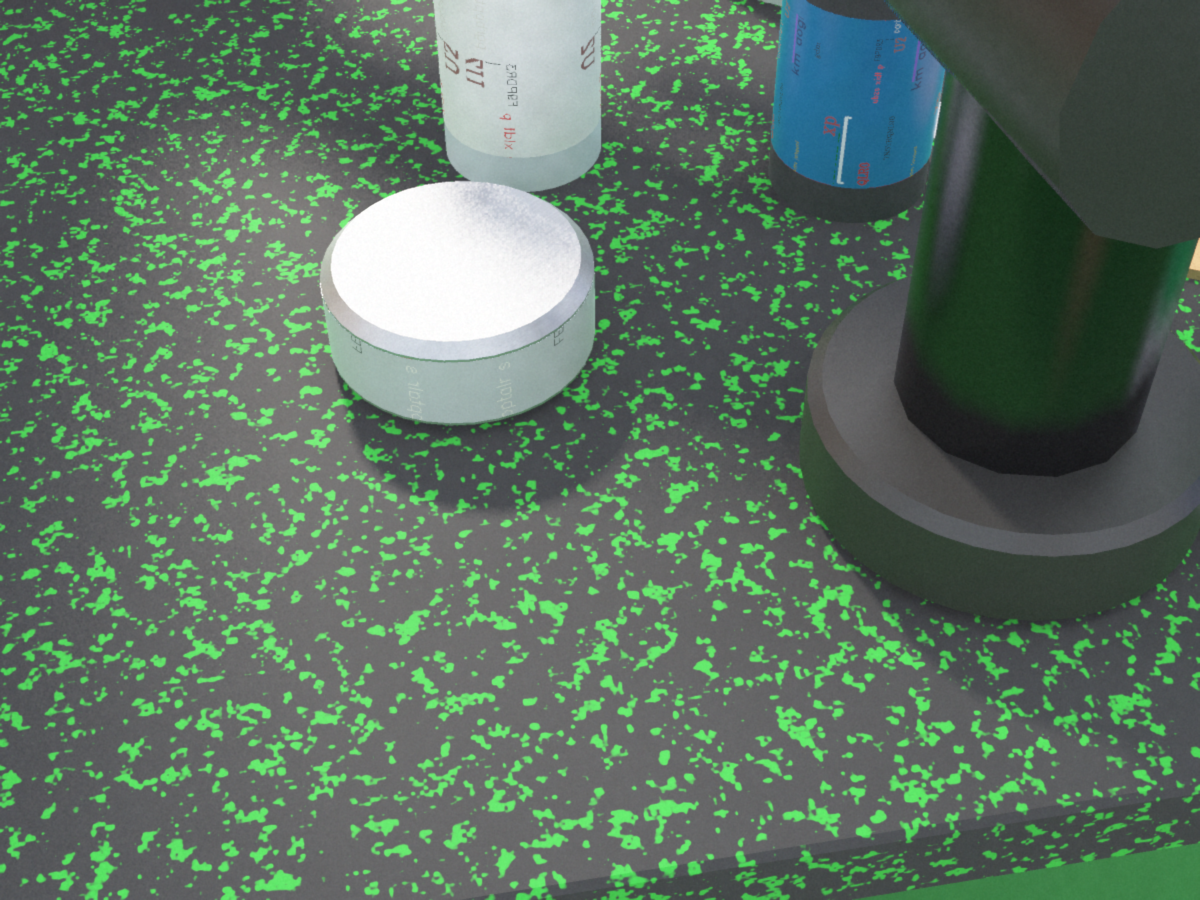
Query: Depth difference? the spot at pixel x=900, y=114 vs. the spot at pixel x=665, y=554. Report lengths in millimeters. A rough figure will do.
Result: 75 mm
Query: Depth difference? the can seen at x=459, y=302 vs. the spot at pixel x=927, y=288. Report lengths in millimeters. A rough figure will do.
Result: 66 mm
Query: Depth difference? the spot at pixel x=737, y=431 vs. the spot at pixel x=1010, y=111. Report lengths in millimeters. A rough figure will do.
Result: 154 mm
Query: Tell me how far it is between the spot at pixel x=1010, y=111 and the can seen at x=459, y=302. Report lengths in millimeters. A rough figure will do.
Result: 195 mm
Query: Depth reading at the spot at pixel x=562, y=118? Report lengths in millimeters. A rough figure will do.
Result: 578 mm
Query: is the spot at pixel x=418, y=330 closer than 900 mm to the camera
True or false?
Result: True
